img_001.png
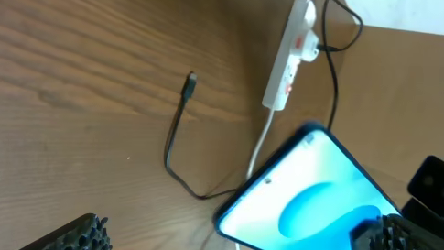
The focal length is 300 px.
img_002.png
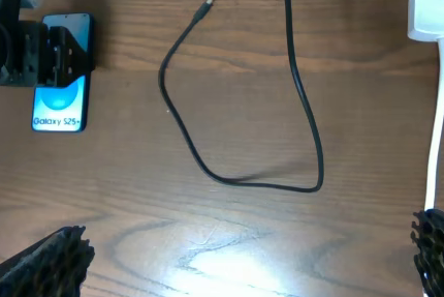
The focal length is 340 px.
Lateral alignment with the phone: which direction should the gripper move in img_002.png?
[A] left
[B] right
[A] left
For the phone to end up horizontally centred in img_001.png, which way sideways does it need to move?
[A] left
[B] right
[A] left
